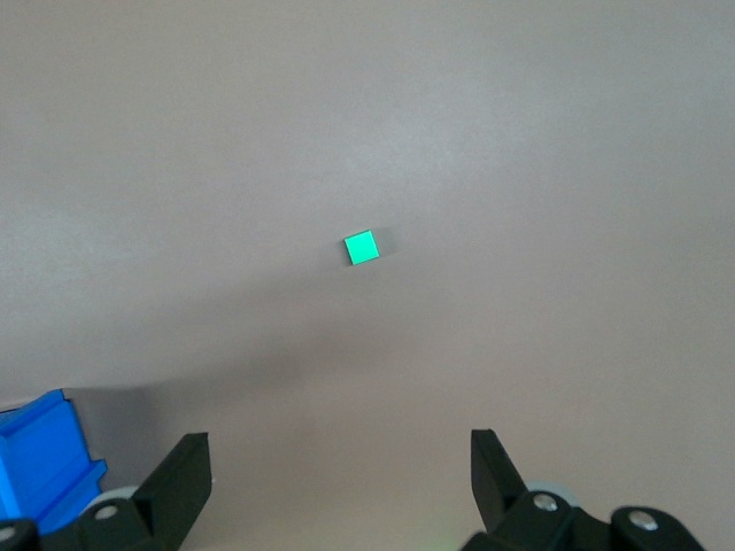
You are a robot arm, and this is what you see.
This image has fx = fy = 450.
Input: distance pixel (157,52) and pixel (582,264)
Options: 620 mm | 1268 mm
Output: 620 mm
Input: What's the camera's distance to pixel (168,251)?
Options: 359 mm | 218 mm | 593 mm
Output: 593 mm
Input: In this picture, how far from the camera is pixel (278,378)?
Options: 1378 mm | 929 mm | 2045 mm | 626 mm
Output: 626 mm
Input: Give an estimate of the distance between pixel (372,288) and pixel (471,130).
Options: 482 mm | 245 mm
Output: 245 mm
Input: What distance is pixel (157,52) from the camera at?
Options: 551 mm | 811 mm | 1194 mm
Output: 551 mm
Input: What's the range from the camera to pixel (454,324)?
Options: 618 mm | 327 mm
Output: 618 mm
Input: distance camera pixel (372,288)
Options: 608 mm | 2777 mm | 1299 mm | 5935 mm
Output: 608 mm
